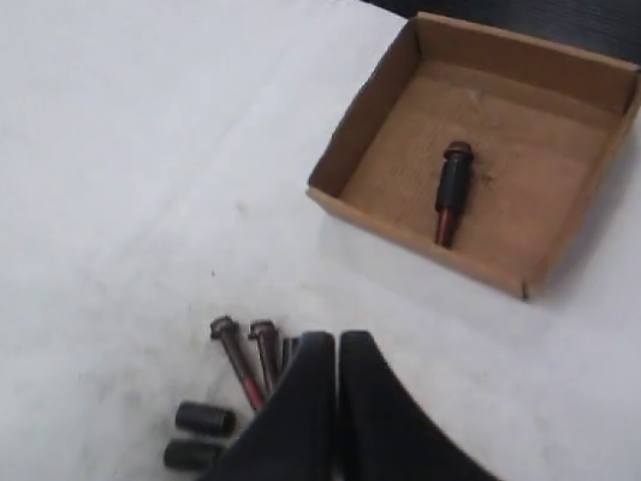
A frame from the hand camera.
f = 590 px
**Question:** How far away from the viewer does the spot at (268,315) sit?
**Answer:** about 0.437 m

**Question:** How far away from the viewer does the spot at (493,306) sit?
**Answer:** about 0.389 m

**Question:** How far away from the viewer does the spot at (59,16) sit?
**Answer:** about 0.667 m

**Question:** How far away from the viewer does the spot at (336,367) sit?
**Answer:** about 0.102 m

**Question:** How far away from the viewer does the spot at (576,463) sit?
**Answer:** about 0.340 m

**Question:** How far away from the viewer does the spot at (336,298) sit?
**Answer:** about 0.426 m

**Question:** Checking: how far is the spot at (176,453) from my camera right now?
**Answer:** about 0.411 m

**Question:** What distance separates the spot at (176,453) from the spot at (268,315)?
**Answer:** about 0.109 m

